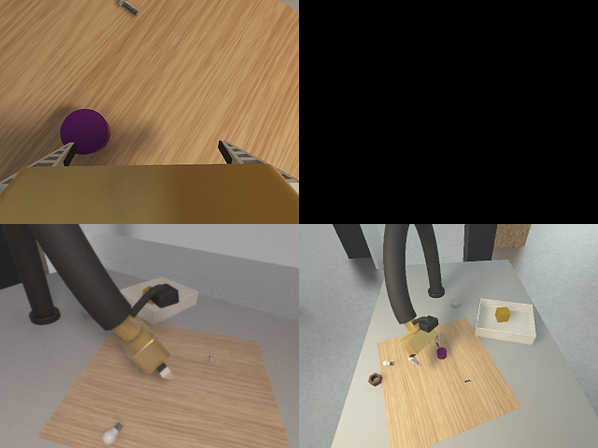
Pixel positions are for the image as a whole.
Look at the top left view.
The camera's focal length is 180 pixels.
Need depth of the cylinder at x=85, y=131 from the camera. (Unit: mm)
152 millimetres
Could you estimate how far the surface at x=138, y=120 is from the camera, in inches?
7.4 inches
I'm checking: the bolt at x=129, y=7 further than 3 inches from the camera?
Yes
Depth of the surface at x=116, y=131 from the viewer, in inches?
7.3 inches
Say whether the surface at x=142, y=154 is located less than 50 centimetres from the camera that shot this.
Yes
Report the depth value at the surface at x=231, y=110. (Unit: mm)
205 millimetres
